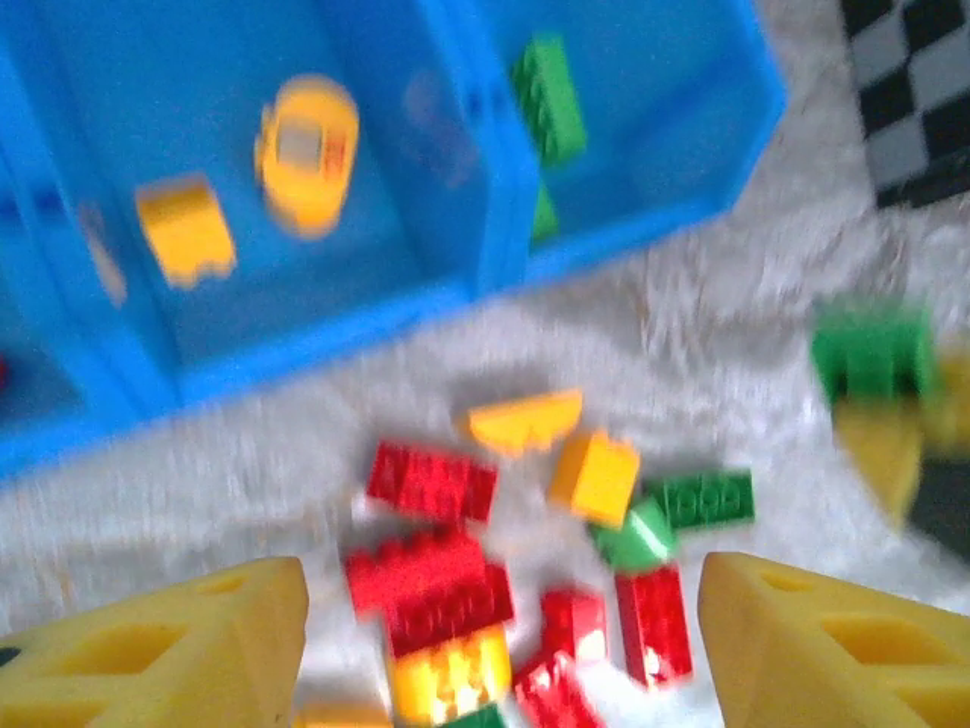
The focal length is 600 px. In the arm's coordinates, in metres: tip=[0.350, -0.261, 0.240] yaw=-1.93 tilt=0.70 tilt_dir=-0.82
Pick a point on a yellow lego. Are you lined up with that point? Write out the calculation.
Yellow lego: pixel (594, 478)
Going straight down, the gripper lands at: (344, 504)
Offset right in the image ~ 0.125 m
Offset up in the image ~ 0.013 m
Image right, in the arm's axes = (cos(yaw), sin(yaw)) = (cos(-1.93), sin(-1.93)) = (-0.352, -0.936)
Image up, in the arm's axes = (-sin(yaw), cos(yaw)) = (0.936, -0.352)
Move = offset right * image right + offset up * image up = 0.125 * (-0.352, -0.936) + 0.013 * (0.936, -0.352) = (-0.032, -0.122) m
Target = tip + move = (0.350, -0.261) + (-0.032, -0.122) = (0.318, -0.383) m
Distance to move = sqrt((-0.032)**2 + (-0.122)**2) = 0.126 m
Lined up (within 0.02 m)? 0.126 >= 0.02, so no
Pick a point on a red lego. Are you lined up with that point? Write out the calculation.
Red lego: pixel (647, 598)
Going straight down, the gripper lands at: (344, 504)
Offset right in the image ~ 0.165 m
Offset up in the image ~ -0.053 m
Image right, in the arm's axes = (cos(yaw), sin(yaw)) = (cos(-1.93), sin(-1.93)) = (-0.352, -0.936)
Image up, in the arm's axes = (-sin(yaw), cos(yaw)) = (0.936, -0.352)
Move = offset right * image right + offset up * image up = 0.165 * (-0.352, -0.936) + (-0.053) * (0.936, -0.352) = (-0.108, -0.136) m
Target = tip + move = (0.350, -0.261) + (-0.108, -0.136) = (0.242, -0.397) m
Distance to move = sqrt((-0.108)**2 + (-0.136)**2) = 0.174 m
Lined up (within 0.02 m)? 0.174 >= 0.02, so no
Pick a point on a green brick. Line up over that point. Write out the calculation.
Green brick: pixel (540, 75)
Going straight down, the gripper lands at: (344, 504)
Offset right in the image ~ 0.089 m
Offset up in the image ~ 0.229 m
Image right, in the arm's axes = (cos(yaw), sin(yaw)) = (cos(-1.93), sin(-1.93)) = (-0.352, -0.936)
Image up, in the arm's axes = (-sin(yaw), cos(yaw)) = (0.936, -0.352)
Move = offset right * image right + offset up * image up = 0.089 * (-0.352, -0.936) + 0.229 * (0.936, -0.352) = (0.183, -0.164) m
Target = tip + move = (0.350, -0.261) + (0.183, -0.164) = (0.533, -0.425) m
Distance to move = sqrt(0.183**2 + (-0.164)**2) = 0.246 m
Lined up before moving (within 0.02 m)? 0.246 >= 0.02, so no
